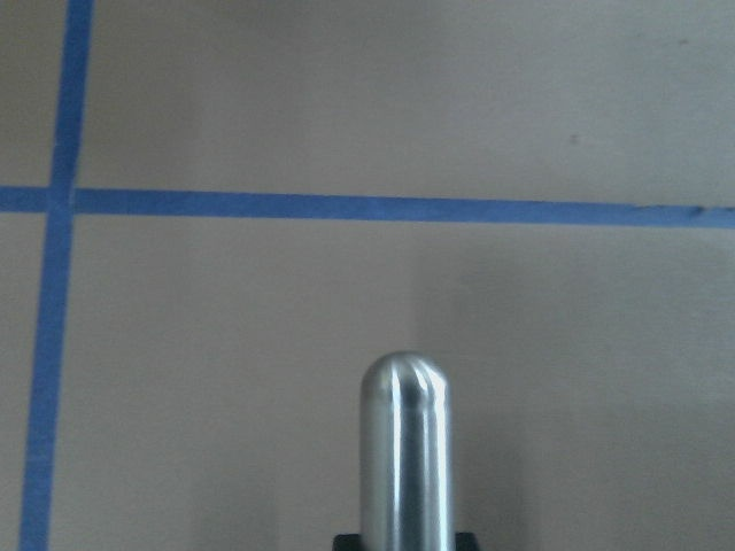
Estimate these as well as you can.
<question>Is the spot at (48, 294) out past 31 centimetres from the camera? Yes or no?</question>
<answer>No.</answer>
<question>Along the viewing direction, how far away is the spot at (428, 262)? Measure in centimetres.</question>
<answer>22.5 centimetres.</answer>
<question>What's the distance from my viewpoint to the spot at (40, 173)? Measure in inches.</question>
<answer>8.1 inches.</answer>
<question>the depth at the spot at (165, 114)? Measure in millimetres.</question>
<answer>215 millimetres.</answer>
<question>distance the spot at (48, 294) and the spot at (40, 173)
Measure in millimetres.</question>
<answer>47 millimetres.</answer>
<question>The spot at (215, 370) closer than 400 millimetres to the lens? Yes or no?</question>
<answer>Yes.</answer>
